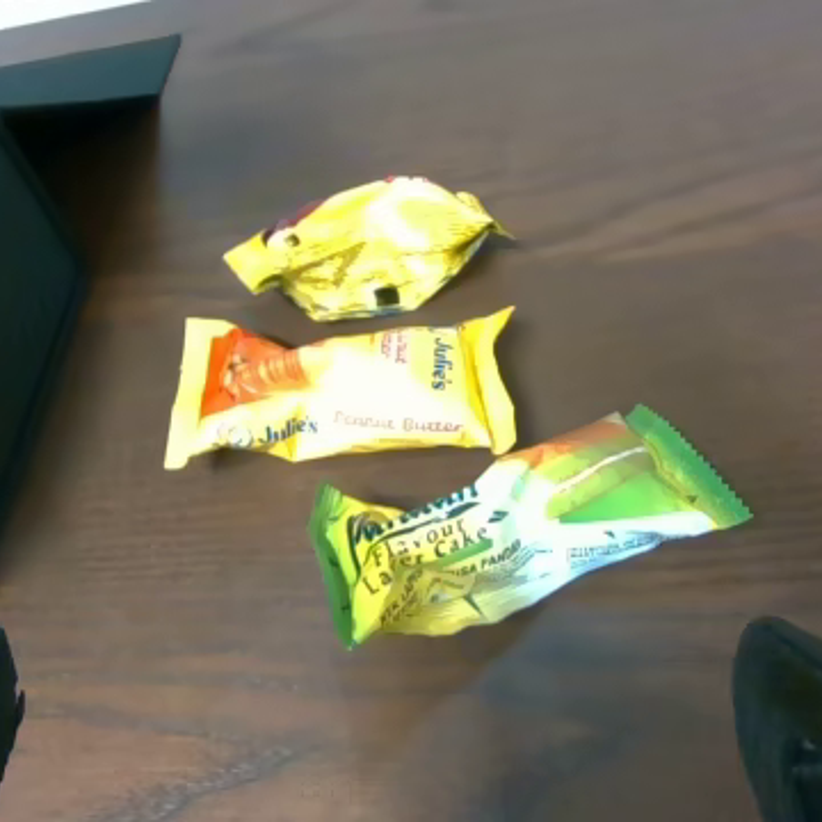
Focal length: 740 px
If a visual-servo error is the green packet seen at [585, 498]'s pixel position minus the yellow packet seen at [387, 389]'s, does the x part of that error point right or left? right
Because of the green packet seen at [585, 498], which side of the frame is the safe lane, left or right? left
